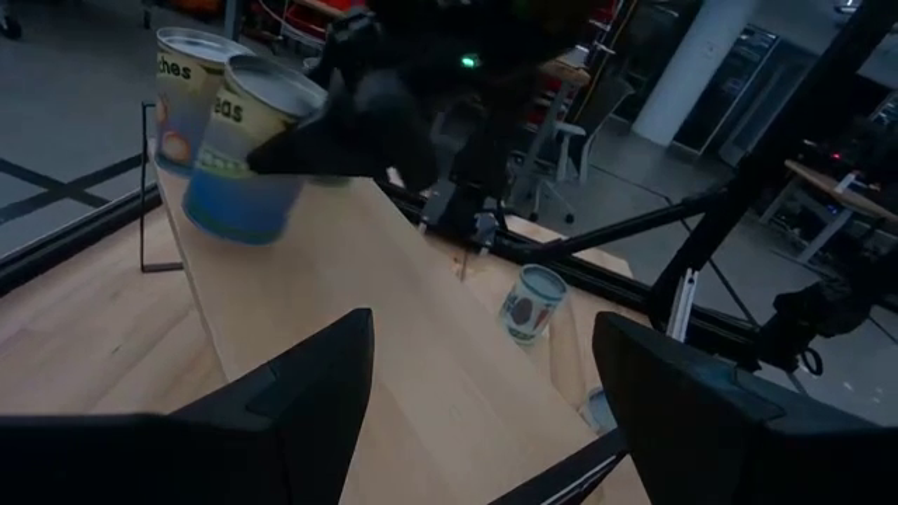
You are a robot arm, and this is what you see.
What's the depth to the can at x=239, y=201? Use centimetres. ~28.5 centimeters.
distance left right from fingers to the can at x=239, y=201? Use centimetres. Left: 14.5 centimeters.
